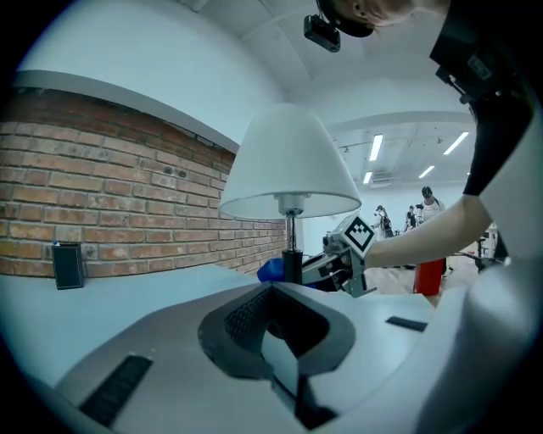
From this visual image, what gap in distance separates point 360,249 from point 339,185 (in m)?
0.159

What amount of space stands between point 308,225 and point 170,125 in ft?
4.816

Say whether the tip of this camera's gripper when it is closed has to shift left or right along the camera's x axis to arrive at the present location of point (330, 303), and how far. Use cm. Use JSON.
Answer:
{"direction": "right", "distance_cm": 3.0}

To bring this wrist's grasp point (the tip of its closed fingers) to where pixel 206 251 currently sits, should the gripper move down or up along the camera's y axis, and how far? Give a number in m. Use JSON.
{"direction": "down", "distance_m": 0.120}

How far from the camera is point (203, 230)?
0.613 metres

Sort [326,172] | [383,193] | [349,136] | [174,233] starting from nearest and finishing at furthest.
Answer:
[326,172], [174,233], [349,136], [383,193]

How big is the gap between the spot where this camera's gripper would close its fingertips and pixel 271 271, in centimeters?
12.0

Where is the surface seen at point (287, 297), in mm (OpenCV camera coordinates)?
(12, 59, 85)

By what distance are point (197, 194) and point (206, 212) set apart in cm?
10.5

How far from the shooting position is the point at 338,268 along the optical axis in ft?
0.728

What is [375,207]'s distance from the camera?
490.8 cm

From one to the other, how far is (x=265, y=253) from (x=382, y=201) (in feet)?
21.283

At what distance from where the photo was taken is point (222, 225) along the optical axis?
2.366ft

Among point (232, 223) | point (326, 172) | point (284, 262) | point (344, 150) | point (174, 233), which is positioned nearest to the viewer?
point (326, 172)

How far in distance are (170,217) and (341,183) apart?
62.7 centimetres

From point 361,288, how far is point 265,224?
2.974ft

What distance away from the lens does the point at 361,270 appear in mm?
209

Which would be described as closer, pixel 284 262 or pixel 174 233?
pixel 284 262

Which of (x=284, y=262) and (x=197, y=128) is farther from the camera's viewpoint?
(x=197, y=128)

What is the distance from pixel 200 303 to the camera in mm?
69

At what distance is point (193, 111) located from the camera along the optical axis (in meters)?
0.435

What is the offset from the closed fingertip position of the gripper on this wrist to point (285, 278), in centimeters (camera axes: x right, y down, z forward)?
(1.7, 4.6, 8.9)

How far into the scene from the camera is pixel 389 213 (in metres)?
4.579

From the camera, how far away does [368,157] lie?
326.3cm

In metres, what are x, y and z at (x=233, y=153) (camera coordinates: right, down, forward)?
(-0.257, -0.451, 0.822)

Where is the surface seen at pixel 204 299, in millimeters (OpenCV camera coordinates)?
(-45, 57, 74)

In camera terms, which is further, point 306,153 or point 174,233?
point 174,233
